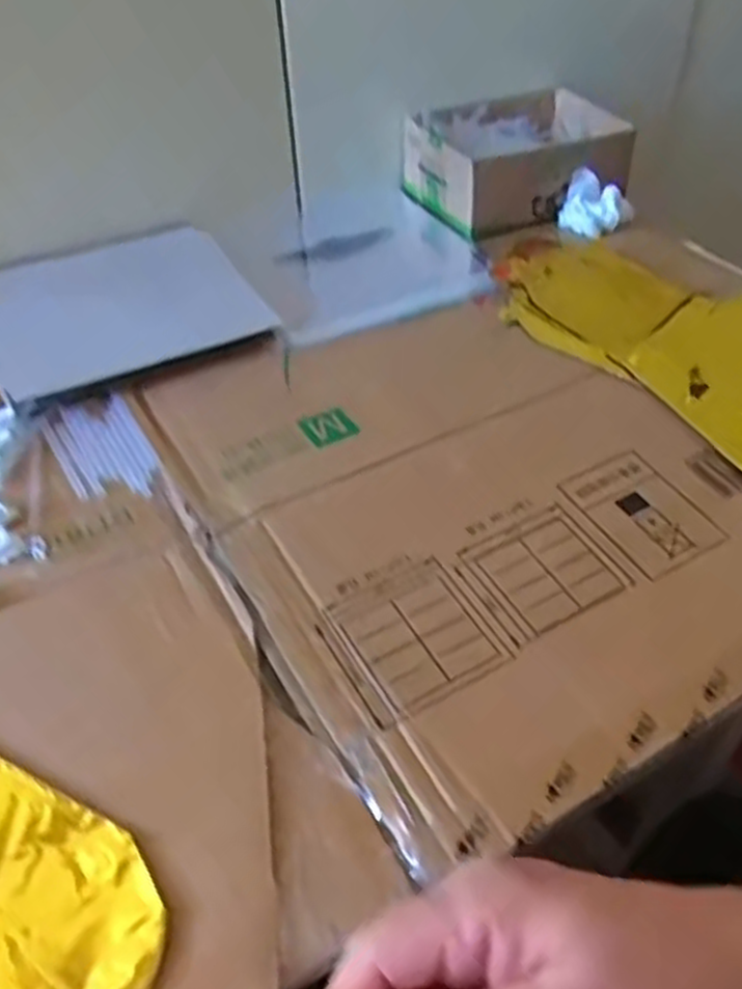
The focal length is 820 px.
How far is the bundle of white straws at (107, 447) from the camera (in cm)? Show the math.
Opposite edges: (92, 398), (145, 495)
Real size ≈ 7.3 cm
Size in pixels = √((145 − 92)² + (495 − 398)²) = 111 px
Depth = focal length × real size / size in pixels = 820 × 7.3 / 111 = 53.9 cm
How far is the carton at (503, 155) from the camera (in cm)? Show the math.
Opposite edges: (403, 182), (635, 140)
Real size ≈ 22.5 cm
Size in pixels = √((635 − 403)² + (182 − 140)²) = 236 px
Depth = focal length × real size / size in pixels = 820 × 22.5 / 236 = 78.2 cm
